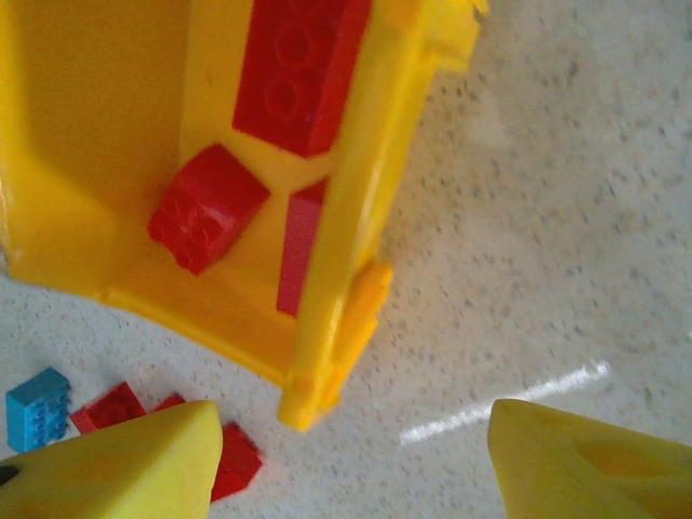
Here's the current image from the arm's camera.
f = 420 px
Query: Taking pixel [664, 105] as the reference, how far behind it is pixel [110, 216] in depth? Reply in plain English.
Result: That's about 0.047 m.
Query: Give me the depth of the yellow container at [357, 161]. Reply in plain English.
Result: 0.083 m.
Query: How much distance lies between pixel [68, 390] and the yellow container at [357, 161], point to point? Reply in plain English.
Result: 0.331 m
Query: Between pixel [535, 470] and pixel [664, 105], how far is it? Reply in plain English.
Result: Looks like 0.113 m.
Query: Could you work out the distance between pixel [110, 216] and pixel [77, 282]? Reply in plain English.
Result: Around 0.029 m.
